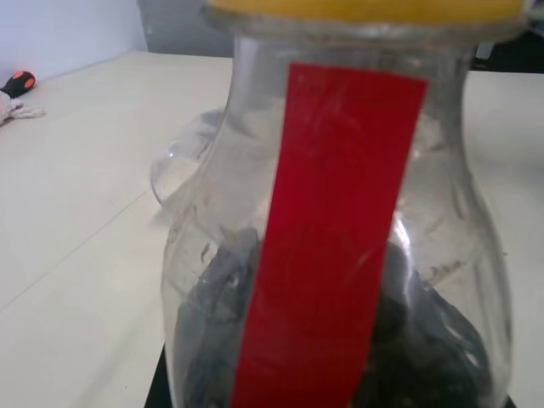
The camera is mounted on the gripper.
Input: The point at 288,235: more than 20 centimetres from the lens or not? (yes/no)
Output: no
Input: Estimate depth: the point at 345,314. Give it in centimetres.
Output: approximately 7.6 centimetres
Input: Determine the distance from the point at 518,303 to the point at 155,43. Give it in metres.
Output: approximately 0.860 metres
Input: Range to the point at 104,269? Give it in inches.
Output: approximately 8.7 inches
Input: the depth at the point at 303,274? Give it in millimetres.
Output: approximately 95 millimetres
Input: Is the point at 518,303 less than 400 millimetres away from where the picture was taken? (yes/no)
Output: yes
